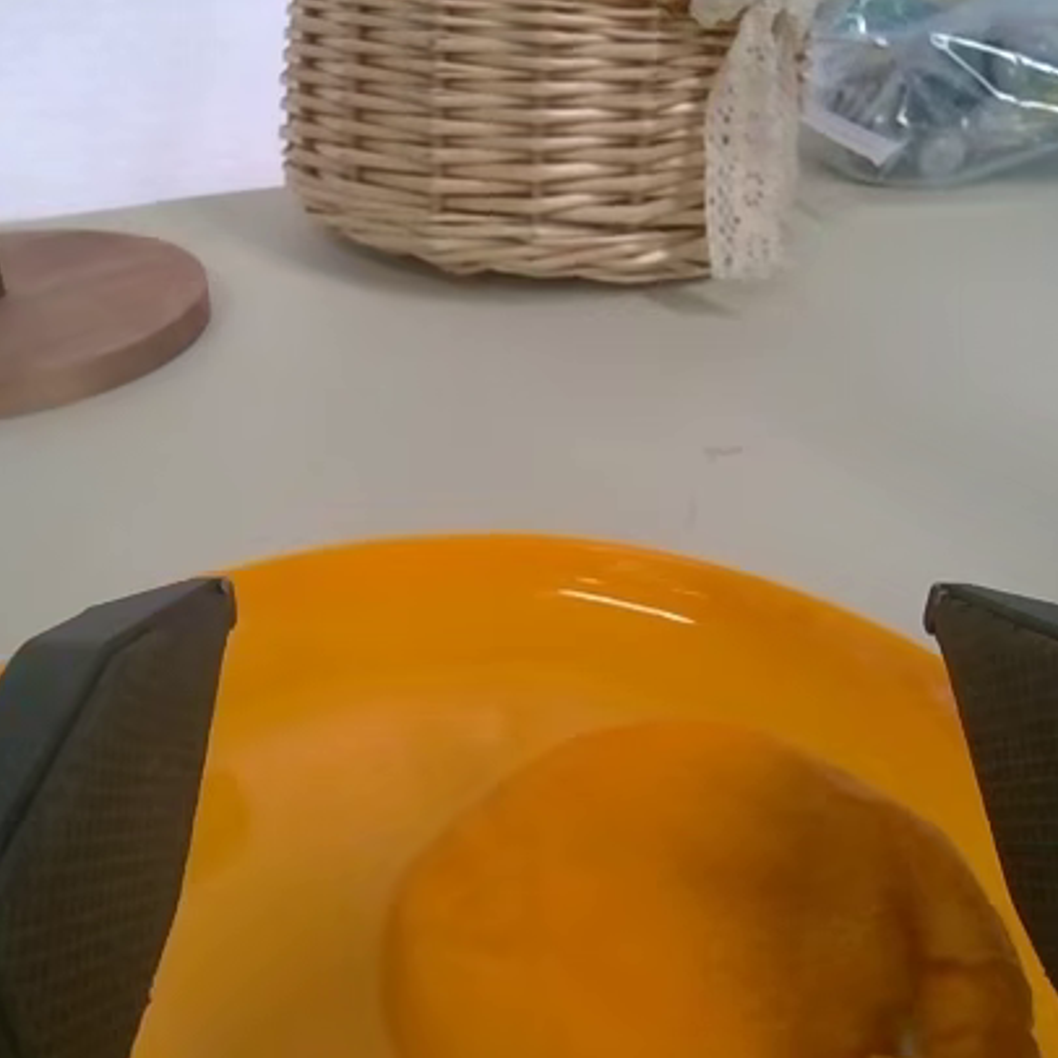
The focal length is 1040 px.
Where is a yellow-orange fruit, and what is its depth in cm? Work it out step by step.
Location: (697, 949)
Endpoints: (386, 938), (1007, 938)
Apparent size = 1007 - 386 = 621 px
Actual size ≈ 6.3 cm
Depth = focal length × actual size / apparent size = 1040 × 6.3 / 621 = 10.6 cm
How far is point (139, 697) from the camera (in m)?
0.08
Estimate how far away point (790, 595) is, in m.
0.18
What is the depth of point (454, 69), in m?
0.32
